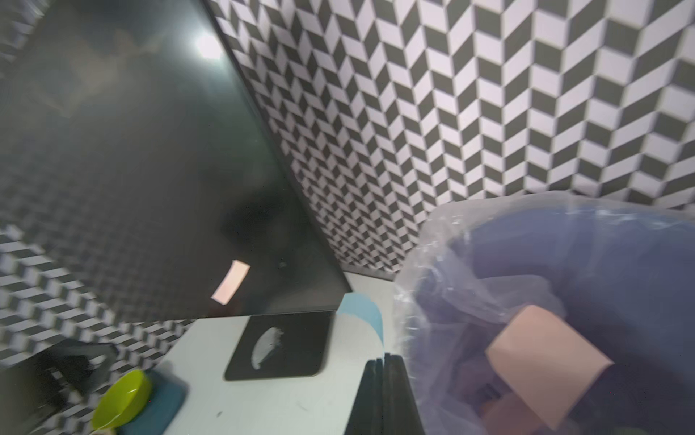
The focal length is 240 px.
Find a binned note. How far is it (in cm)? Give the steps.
Position in the image: (546, 362)
Edges: (515, 393), (573, 329)
Size in the image = √((573 − 515)² + (393 − 329)²) = 86 px
Physical size ≈ 7.4 cm
Distance = focal length × physical size ÷ size in the image = 240 × 7.4 ÷ 86 = 20.7 cm
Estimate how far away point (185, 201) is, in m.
0.28
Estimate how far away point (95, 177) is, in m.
0.30
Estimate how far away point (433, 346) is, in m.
0.20
